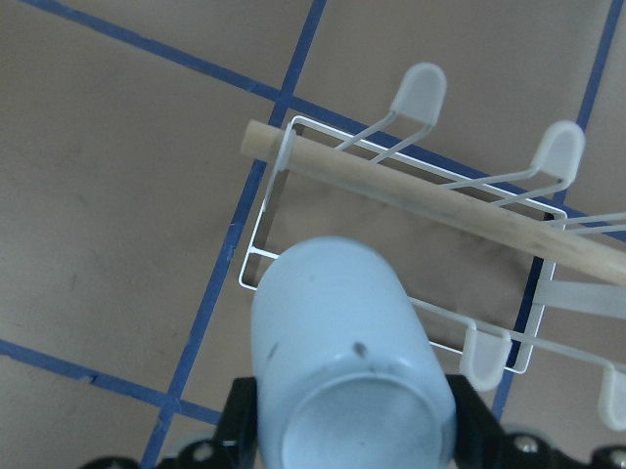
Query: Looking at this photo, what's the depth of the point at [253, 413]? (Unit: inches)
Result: 5.5 in
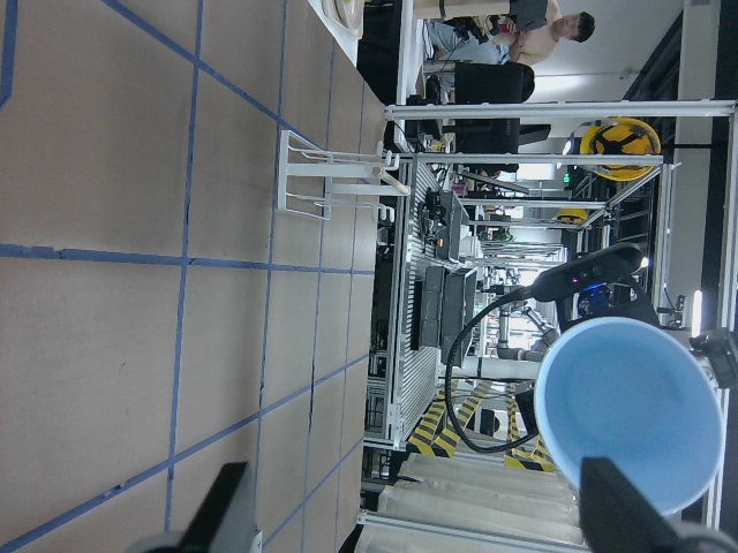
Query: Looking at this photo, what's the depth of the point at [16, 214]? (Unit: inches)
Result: 16.5 in
